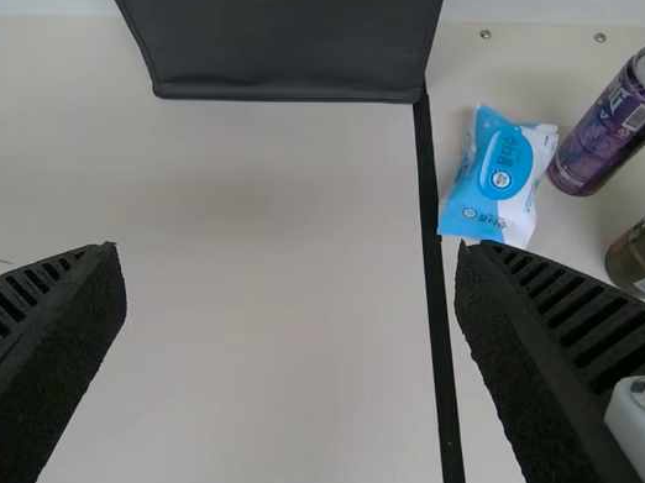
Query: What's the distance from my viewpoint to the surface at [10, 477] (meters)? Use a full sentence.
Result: The camera sees the surface at [10, 477] at a depth of 0.072 m.
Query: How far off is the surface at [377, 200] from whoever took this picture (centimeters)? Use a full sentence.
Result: The estimated depth of the surface at [377, 200] from the camera is 49.4 cm.
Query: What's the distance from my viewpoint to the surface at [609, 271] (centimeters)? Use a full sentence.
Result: The z-distance from the camera to the surface at [609, 271] is 46.2 cm.
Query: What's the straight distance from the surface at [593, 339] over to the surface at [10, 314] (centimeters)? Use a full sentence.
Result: The distance of the surface at [593, 339] from the surface at [10, 314] is about 9.9 cm.
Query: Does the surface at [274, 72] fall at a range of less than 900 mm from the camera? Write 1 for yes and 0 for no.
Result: 1
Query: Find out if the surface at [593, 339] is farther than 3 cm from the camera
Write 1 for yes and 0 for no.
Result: 1
